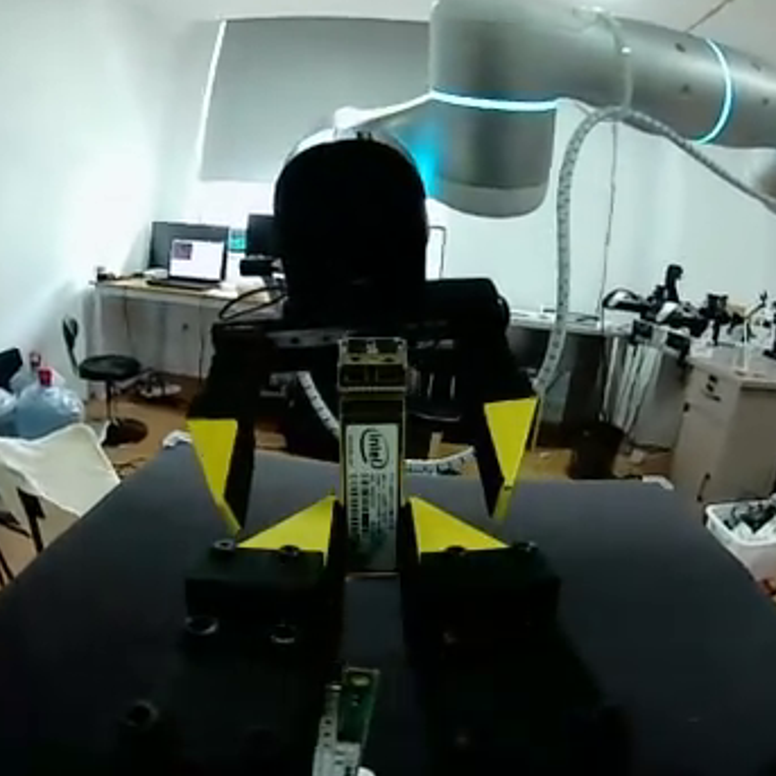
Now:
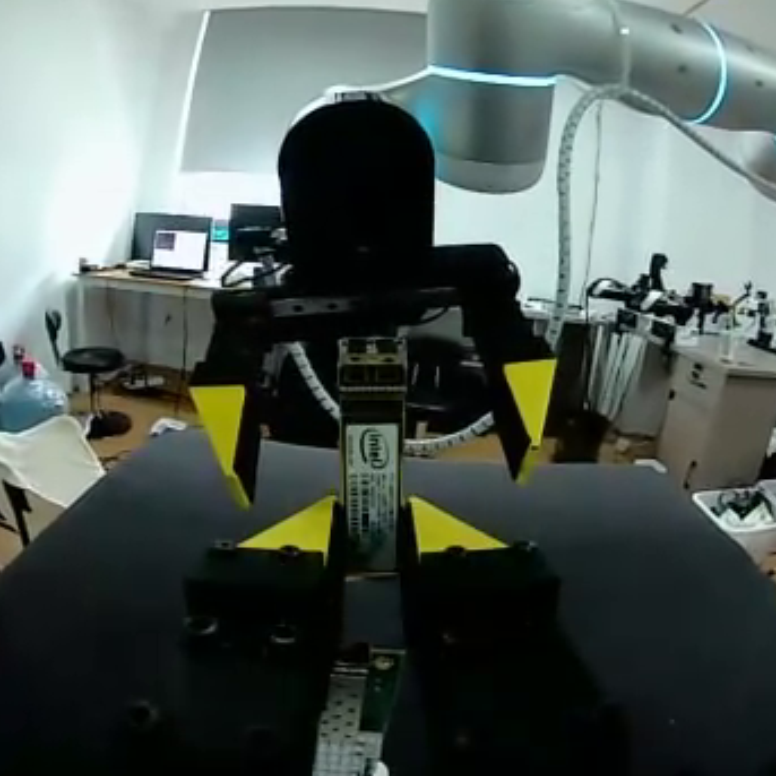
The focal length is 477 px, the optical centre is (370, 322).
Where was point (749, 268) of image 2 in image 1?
[765, 277]
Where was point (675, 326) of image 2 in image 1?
[690, 338]
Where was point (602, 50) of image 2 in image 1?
[604, 72]
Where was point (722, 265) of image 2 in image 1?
[738, 275]
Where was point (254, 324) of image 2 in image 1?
[253, 355]
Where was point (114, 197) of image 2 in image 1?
[130, 206]
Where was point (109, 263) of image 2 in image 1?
[126, 272]
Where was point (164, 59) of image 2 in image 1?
[178, 68]
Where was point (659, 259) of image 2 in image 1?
[674, 270]
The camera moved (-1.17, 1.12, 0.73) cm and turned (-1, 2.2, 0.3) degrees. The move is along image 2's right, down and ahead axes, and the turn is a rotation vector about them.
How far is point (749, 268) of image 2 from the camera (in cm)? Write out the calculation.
In image 1: (765, 277)
Lens distortion: too large to triangulate
Depth ≈ 256.7 cm
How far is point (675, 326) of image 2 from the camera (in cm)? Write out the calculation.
In image 1: (690, 338)
Lens distortion: too large to triangulate
Depth ≈ 177.1 cm
